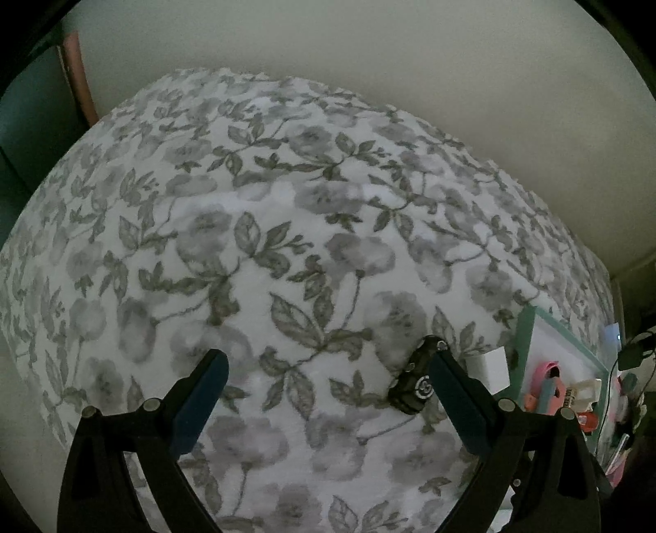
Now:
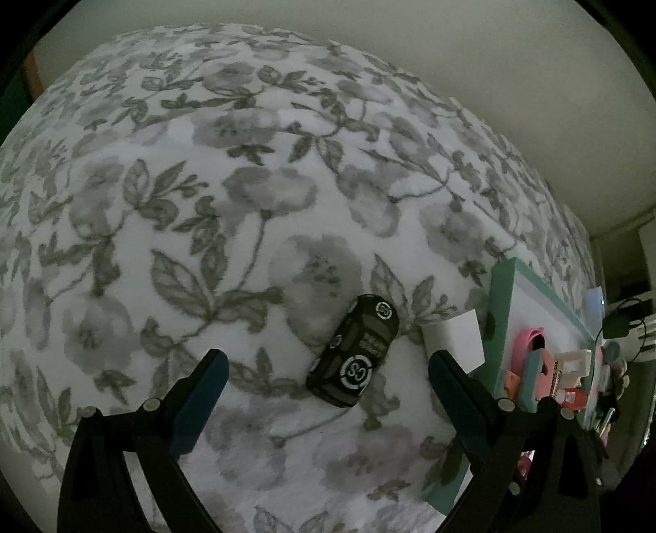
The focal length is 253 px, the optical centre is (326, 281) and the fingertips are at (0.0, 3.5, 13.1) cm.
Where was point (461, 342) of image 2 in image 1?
[493, 370]
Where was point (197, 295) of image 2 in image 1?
[310, 331]
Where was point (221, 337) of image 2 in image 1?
[328, 363]
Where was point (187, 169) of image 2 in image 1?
[293, 229]
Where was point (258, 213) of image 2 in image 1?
[354, 272]
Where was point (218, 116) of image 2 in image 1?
[315, 185]
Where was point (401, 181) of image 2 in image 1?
[454, 248]
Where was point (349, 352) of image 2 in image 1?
[421, 374]
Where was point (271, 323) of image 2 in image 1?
[364, 354]
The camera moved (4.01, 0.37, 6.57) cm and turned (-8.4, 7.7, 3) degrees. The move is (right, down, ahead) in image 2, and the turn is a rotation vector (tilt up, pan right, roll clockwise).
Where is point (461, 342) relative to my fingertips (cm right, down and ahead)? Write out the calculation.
Match in image 1: (493, 370)
Lens distortion: too large to triangulate
Estimated depth ≈ 14.9 cm
Right of the camera ≈ 9.0 cm
Down from the camera ≈ 4.1 cm
From the fingertips = (right, down, depth) − fingertips = (9.0, 4.1, 14.9) − (0.0, 3.5, 13.1) = (9.0, 0.6, 1.8) cm
Between the fingers? no
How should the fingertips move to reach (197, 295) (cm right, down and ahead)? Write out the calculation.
Match in image 1: (310, 331)
Lens distortion: too large to triangulate
Estimated depth ≈ 14.1 cm
Right of the camera ≈ -8.0 cm
Down from the camera ≈ 0.8 cm
From the fingertips = (right, down, depth) − fingertips = (-8.0, 0.8, 14.1) − (0.0, 3.5, 13.1) = (-8.0, -2.7, 1.0) cm
Between the fingers? no
